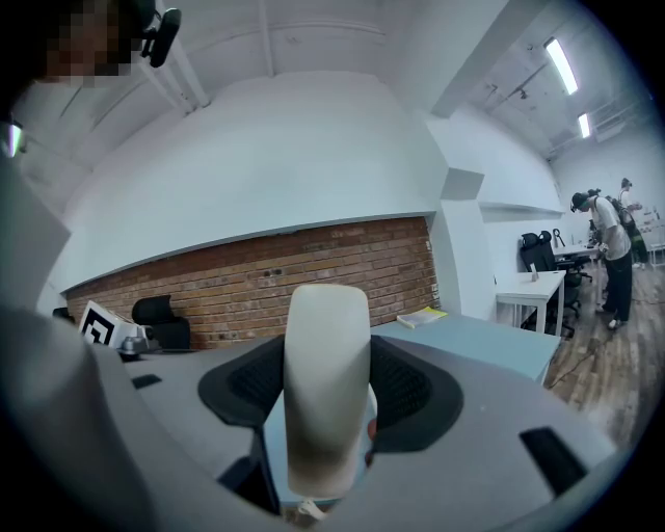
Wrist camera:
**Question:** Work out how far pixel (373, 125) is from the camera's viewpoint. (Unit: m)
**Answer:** Approximately 0.937 m

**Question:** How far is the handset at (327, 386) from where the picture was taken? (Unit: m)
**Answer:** Approximately 0.075 m

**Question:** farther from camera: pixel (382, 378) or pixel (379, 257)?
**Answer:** Pixel (379, 257)

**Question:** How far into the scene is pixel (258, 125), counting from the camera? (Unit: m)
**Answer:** Approximately 0.850 m

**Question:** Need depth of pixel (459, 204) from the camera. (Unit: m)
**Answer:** Approximately 0.877 m

